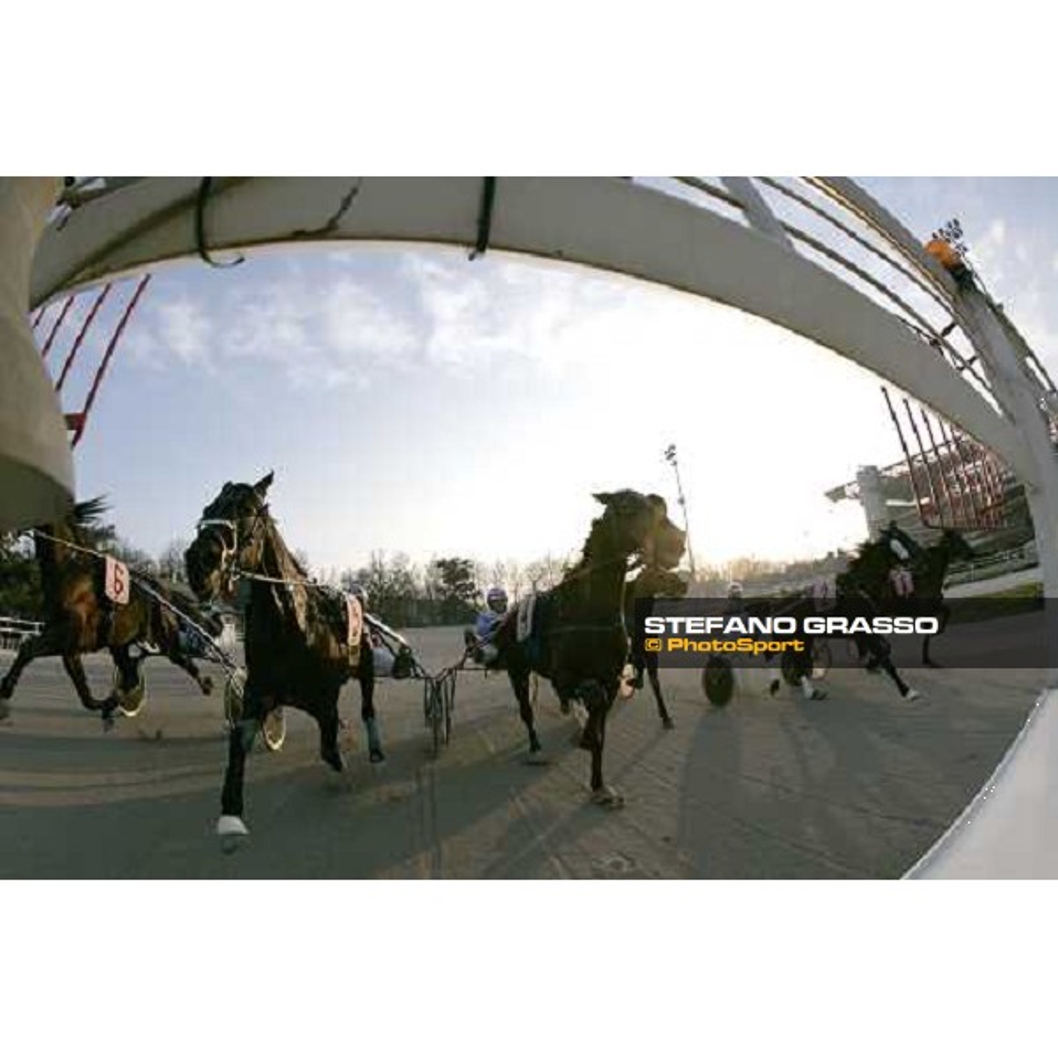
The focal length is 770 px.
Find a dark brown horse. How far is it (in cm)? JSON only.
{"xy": [277, 637], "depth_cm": 486.5}
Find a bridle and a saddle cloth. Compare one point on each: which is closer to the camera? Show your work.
Bridle: at (231, 542), depth ≈ 418.2 cm
Saddle cloth: at (353, 626), depth ≈ 468.0 cm
Depths: 418.2 < 468.0
Closer to the camera: bridle
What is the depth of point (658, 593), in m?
4.790
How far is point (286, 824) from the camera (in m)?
4.294
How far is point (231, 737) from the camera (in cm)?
452.1
